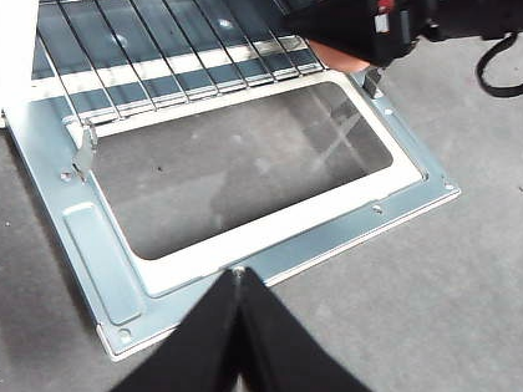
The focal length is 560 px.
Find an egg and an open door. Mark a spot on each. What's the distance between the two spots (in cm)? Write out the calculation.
Egg: pixel (336, 55), depth: about 42.4 cm
Open door: pixel (243, 186), depth: about 42.3 cm
Offset in the image plane: about 12.1 cm
Depth offset = 42.4 - 42.3 = 0.1 cm
Total distance = sqrt(offset in the image plane^2 + depth offset^2) = sqrt(12.1^2 + 0.1^2) = 12.1 cm
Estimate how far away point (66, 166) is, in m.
0.332
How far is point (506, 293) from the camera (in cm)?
45.2
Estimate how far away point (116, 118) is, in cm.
37.3
